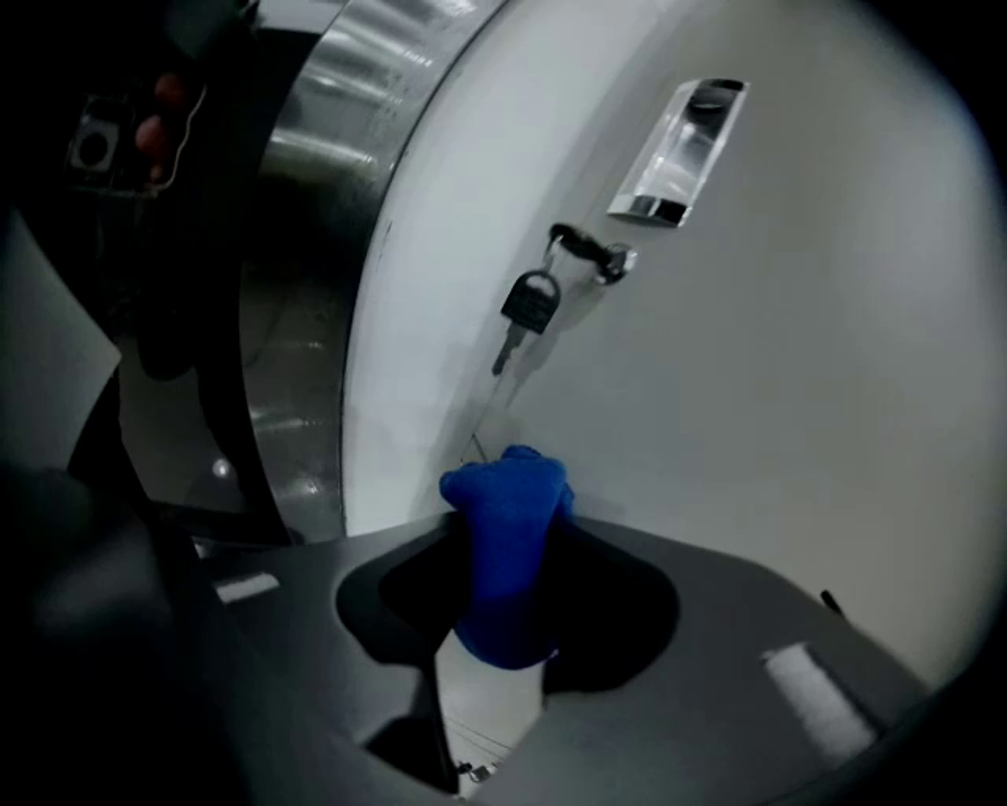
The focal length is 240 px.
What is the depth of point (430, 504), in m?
0.243
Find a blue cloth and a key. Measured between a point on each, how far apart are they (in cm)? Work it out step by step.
Blue cloth: at (509, 499), depth: about 7.9 cm
Key: at (532, 301), depth: about 10.3 cm
Gap in the image plane: about 8.1 cm
Depth gap = 10.3 - 7.9 = 2.4 cm
Total distance = sqrt(gap in the image plane^2 + depth gap^2) = sqrt(8.1^2 + 2.4^2) = 8.4 cm
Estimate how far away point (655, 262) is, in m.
0.079
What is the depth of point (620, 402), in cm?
8.9
